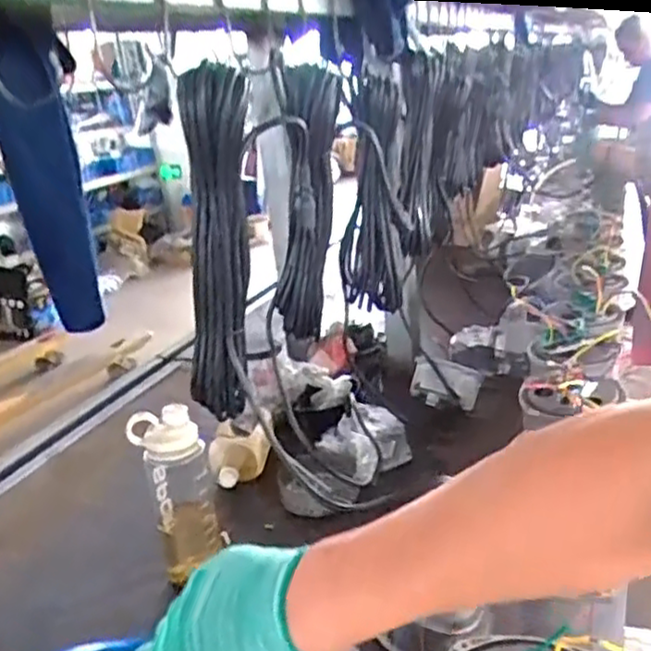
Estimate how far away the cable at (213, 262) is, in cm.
71.5
